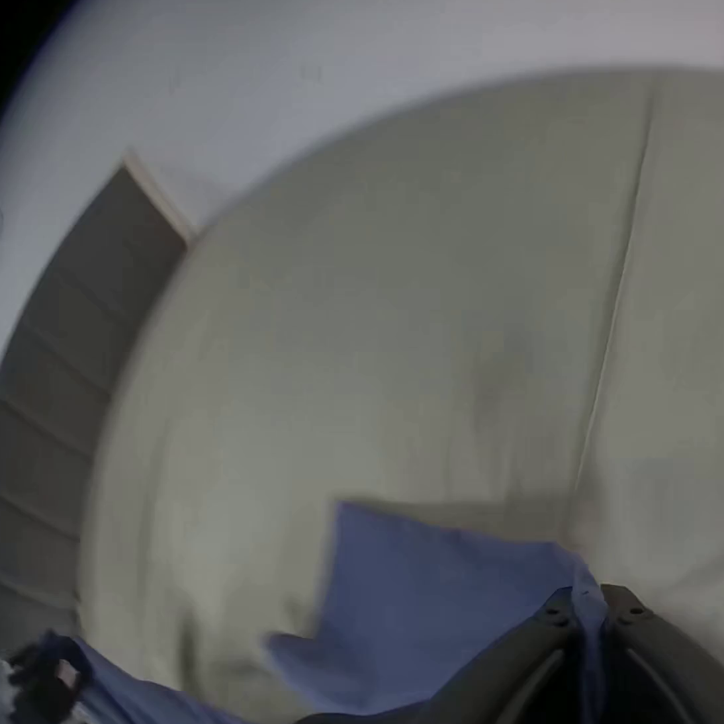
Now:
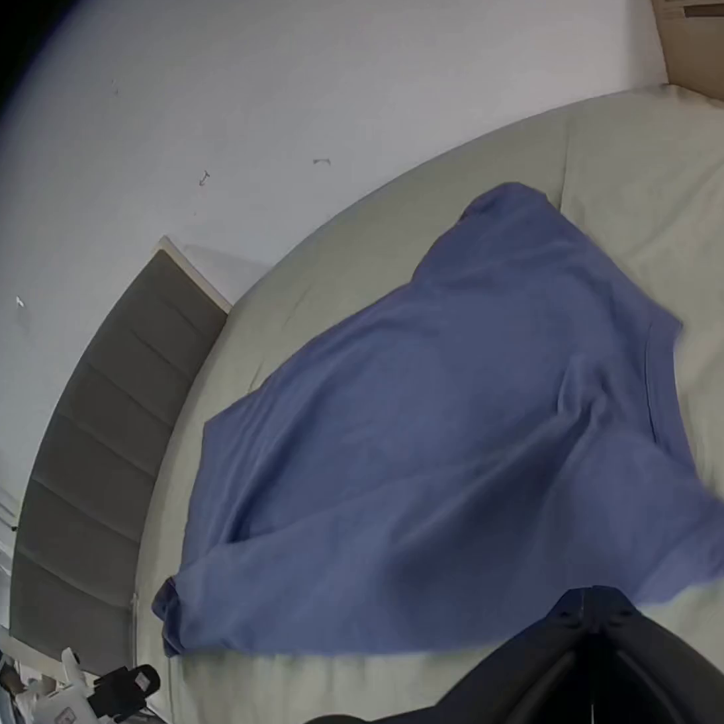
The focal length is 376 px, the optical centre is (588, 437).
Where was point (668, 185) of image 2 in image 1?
out of view
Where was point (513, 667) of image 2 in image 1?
on the gripper
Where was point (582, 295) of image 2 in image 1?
hidden
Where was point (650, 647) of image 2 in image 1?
on the gripper
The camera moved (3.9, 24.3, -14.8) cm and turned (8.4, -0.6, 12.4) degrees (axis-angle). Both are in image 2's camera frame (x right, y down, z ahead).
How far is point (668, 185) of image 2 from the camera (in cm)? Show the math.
Match in image 1: out of view, so can't triangulate
Depth ≈ 35.4 cm
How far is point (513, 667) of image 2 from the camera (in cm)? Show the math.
Match in image 1: it moves with the camera, so can't triangulate
Depth ≈ 6.7 cm
